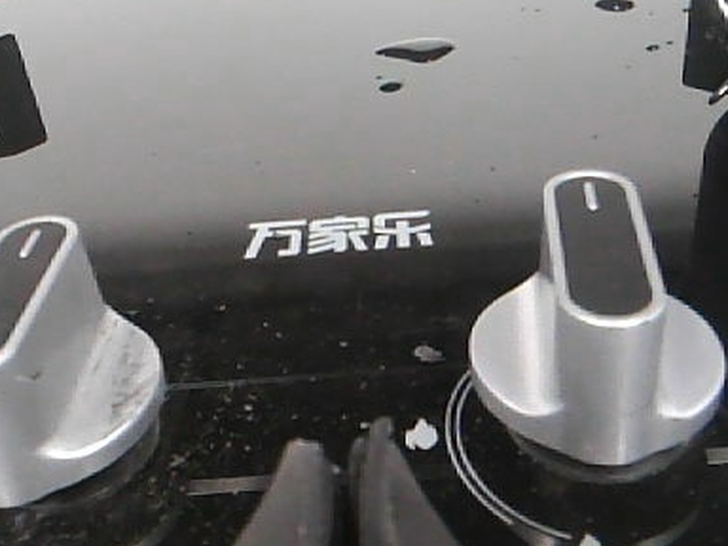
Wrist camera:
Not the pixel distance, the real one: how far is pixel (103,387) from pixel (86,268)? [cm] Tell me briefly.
It comes to 2.2 centimetres.
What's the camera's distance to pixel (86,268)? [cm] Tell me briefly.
Its depth is about 16.6 centimetres.
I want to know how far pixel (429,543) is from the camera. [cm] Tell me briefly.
Estimated at 7.8 centimetres.
